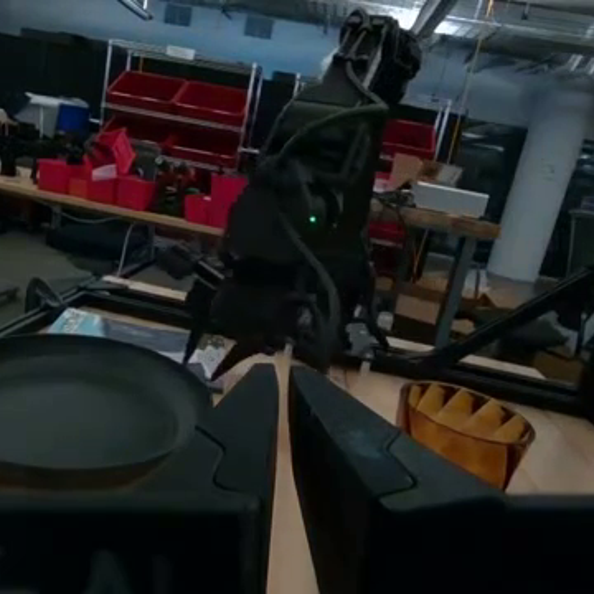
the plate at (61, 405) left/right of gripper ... left
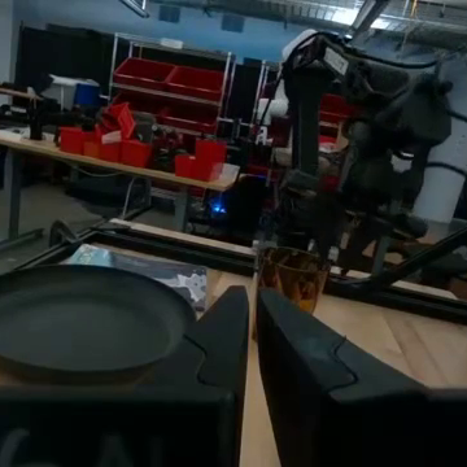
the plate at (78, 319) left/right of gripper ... left
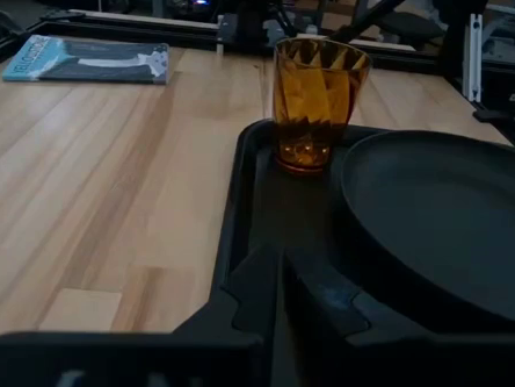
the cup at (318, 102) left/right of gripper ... right
